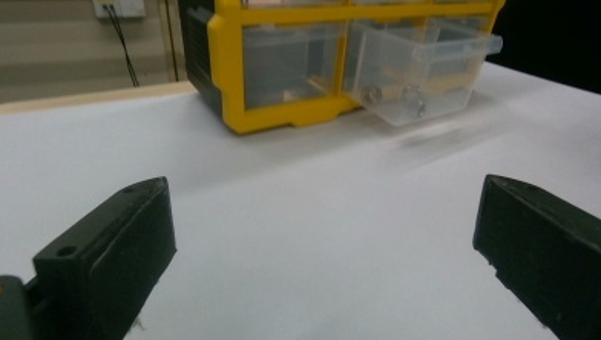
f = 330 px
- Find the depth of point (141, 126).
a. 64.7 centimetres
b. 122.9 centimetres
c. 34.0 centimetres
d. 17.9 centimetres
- c.
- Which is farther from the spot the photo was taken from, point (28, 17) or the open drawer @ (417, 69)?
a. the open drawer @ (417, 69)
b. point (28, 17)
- b.
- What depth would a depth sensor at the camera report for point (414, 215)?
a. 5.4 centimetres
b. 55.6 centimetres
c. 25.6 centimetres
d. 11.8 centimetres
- c.
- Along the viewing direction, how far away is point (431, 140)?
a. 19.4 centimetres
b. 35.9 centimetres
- b.
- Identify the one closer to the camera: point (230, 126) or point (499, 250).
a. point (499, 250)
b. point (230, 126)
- a.
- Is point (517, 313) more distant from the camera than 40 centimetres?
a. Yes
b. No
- b.
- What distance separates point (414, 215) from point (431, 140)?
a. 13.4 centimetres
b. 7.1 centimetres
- a.
